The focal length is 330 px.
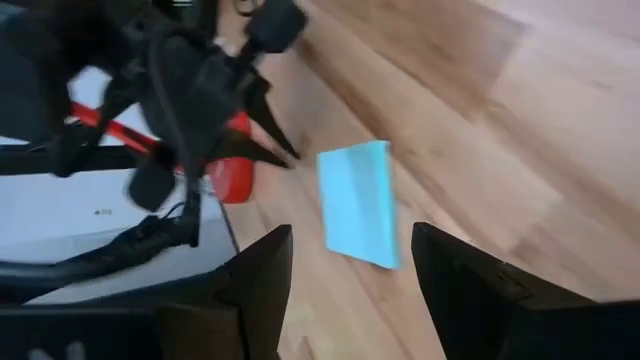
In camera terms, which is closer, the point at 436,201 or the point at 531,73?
the point at 531,73

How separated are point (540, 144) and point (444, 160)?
0.148 ft

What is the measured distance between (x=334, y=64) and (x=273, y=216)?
19.0cm

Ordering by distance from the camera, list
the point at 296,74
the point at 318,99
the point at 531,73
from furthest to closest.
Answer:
1. the point at 296,74
2. the point at 318,99
3. the point at 531,73

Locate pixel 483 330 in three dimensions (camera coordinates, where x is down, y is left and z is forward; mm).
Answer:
(32, -33, 68)

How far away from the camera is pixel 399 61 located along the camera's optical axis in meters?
0.183

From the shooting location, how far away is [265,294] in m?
0.071

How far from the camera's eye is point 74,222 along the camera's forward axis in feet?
7.953

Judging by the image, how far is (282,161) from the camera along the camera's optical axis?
31.0cm

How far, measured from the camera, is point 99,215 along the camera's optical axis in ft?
8.207

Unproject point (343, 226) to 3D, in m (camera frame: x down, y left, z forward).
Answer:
(0.035, -0.013, 0.246)

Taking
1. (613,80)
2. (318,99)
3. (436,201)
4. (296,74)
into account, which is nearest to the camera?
(613,80)

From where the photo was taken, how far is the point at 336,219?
9.98 inches

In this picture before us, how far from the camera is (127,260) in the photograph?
2.316 feet

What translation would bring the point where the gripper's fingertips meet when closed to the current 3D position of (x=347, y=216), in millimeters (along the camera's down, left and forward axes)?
(8, -5, 130)

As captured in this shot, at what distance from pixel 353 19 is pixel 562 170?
6.14 inches

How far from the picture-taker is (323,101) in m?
0.254

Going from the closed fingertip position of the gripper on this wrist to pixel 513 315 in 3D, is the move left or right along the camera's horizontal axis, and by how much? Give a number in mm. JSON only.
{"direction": "right", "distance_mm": 24}

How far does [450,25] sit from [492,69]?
0.032 m

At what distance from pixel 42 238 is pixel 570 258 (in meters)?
3.106

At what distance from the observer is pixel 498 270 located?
0.235 ft

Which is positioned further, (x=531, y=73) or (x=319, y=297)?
(x=319, y=297)

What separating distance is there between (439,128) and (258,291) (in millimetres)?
131

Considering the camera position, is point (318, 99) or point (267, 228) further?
point (267, 228)

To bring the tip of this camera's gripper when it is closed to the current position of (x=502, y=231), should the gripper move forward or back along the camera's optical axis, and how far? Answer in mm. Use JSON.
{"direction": "forward", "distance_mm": 32}

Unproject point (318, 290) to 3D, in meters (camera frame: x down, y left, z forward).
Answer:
(0.099, 0.007, 0.290)

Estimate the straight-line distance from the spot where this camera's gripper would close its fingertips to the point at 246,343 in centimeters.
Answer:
5.7
